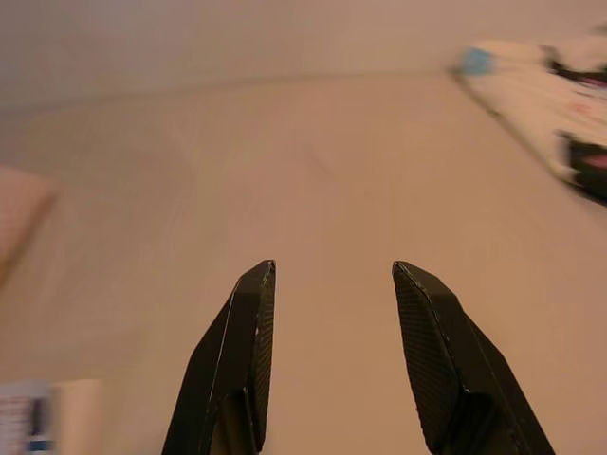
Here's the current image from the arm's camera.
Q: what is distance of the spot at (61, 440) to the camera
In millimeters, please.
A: About 371 mm
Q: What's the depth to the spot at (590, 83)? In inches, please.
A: About 33.4 in
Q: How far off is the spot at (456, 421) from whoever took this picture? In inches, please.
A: About 2.8 in
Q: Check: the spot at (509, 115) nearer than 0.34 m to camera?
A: No
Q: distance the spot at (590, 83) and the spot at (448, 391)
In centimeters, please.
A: About 103.7 cm
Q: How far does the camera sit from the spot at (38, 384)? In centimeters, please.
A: About 40.5 cm
